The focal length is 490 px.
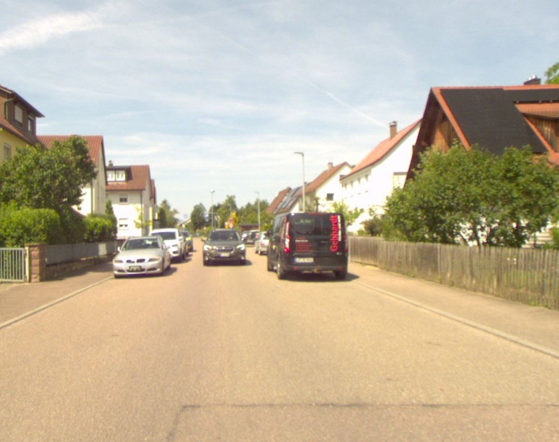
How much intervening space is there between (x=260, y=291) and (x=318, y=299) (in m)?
1.86

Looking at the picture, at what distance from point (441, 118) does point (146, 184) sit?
34.1m

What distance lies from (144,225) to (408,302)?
43.8 meters

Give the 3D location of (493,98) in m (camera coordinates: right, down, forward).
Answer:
(11.28, -6.69, 29.97)

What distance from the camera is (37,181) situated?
16048 millimetres

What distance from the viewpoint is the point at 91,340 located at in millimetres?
7199

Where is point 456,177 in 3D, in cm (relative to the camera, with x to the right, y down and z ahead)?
(462, -116, 1460)

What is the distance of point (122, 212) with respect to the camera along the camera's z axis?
2132 inches

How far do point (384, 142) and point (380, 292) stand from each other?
43782mm

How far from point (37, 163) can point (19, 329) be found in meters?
9.60

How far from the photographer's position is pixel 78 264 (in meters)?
18.2

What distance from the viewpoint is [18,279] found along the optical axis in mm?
14059

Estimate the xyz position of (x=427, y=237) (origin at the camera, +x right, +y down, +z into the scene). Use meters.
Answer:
(4.06, 0.51, 15.22)

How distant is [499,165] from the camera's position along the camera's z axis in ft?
51.3

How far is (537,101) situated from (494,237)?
19766 mm

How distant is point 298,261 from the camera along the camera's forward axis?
13.9m

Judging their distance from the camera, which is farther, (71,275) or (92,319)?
(71,275)

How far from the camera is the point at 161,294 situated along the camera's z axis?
1241 cm

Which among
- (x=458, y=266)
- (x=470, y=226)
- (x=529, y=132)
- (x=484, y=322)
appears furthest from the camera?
(x=529, y=132)

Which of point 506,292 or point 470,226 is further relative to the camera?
point 470,226

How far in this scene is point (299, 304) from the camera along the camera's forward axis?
10.8 metres

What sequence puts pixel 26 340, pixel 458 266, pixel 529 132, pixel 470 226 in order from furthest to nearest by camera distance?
1. pixel 529 132
2. pixel 470 226
3. pixel 458 266
4. pixel 26 340

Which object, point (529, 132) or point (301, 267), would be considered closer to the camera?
point (301, 267)
